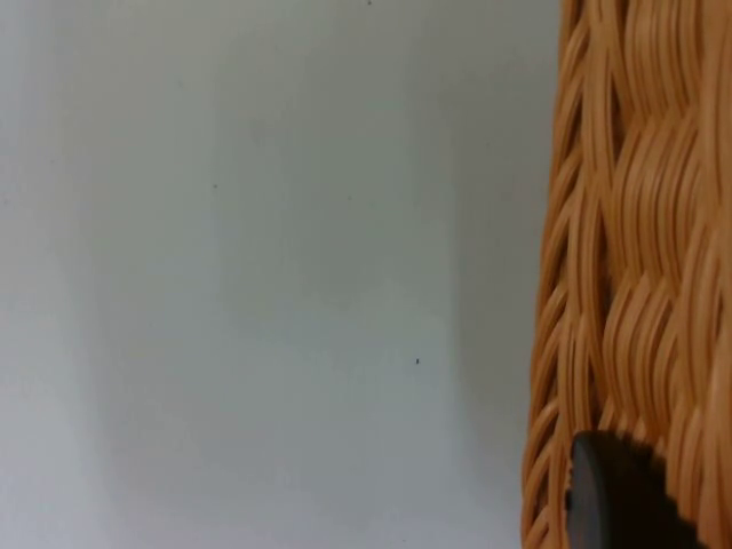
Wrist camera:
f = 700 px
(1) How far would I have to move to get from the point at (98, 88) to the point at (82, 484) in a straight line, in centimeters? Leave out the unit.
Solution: 12.3
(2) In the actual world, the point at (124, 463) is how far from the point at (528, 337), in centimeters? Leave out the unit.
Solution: 16.6
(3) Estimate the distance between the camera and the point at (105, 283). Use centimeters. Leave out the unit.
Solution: 22.0
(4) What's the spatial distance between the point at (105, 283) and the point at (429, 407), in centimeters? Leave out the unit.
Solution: 13.1
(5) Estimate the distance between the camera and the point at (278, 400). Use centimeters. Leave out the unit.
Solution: 25.0
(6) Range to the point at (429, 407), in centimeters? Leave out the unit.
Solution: 27.9
